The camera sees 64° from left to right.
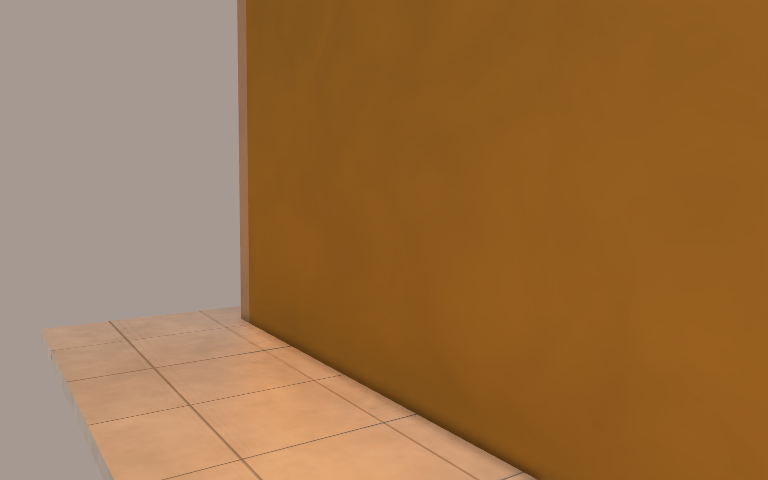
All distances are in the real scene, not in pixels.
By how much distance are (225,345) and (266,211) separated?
1.639 ft

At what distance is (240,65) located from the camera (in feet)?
7.89

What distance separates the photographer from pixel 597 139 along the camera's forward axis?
1.07 meters

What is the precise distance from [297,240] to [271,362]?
0.41 m

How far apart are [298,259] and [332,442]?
31.58 inches

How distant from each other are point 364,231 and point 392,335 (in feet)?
0.98

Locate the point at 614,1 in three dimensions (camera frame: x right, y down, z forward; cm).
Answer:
(38.4, -39.8, 103.3)

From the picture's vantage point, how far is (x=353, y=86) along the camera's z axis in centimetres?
172.7

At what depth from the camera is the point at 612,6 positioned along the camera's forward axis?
1037 millimetres

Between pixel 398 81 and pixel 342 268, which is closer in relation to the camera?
pixel 398 81

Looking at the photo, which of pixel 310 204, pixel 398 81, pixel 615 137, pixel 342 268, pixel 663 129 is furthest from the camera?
pixel 310 204

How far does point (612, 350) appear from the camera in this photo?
1.07 m

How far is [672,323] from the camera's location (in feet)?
3.20

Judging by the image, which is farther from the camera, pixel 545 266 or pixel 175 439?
pixel 175 439

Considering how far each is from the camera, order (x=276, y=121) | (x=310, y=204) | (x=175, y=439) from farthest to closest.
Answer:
(x=276, y=121) → (x=310, y=204) → (x=175, y=439)

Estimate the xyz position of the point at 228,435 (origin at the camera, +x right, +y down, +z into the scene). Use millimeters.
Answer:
(-355, 447, 1416)

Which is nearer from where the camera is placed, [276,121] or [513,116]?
[513,116]

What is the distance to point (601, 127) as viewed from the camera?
1066mm

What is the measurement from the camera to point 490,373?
1.33m

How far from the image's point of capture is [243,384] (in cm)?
175.6

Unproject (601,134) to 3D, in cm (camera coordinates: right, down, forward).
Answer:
(37.5, -18.2, 106.7)

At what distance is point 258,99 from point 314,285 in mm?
763

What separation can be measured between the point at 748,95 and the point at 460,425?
2.950 ft
